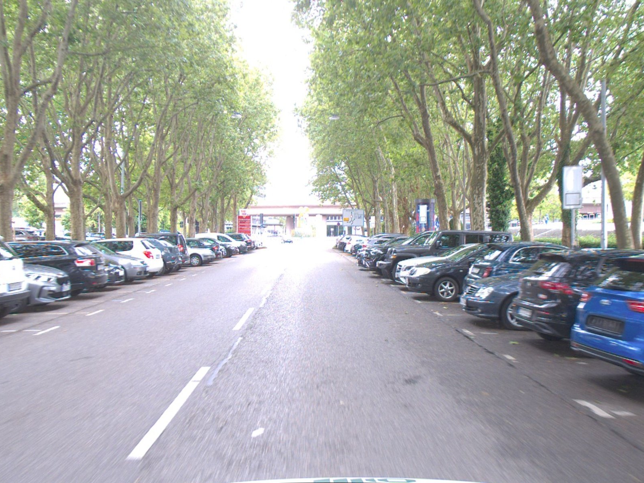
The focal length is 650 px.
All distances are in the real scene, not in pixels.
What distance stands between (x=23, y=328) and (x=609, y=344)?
31.9 ft

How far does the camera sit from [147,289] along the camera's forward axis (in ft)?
65.6

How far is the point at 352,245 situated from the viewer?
51495mm

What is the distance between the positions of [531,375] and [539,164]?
4928cm

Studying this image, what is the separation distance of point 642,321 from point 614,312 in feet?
1.42

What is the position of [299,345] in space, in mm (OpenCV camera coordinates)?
(-329, 1436, 9375)

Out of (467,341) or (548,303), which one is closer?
(548,303)

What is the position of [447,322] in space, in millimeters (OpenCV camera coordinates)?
(2387, 1460, 12307)

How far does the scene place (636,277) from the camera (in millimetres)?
6683

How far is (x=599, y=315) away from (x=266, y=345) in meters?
4.53

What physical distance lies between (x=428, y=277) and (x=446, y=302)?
75 cm

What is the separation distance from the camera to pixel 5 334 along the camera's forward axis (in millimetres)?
11019

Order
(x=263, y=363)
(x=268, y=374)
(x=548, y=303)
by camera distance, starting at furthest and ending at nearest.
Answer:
(x=548, y=303) > (x=263, y=363) > (x=268, y=374)

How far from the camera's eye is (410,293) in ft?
60.1

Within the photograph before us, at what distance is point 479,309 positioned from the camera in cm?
1155

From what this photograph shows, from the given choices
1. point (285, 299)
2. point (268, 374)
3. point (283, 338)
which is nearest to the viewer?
point (268, 374)

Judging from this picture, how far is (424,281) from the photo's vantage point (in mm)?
16292

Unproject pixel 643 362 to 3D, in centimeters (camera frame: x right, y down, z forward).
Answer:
(310, 111, 622)

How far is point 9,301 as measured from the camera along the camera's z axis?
11.9 meters

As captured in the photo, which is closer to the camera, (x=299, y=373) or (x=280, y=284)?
(x=299, y=373)

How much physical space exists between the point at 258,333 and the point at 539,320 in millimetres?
4265

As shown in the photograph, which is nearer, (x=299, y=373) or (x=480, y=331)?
(x=299, y=373)

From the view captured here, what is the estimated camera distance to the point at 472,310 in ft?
39.5
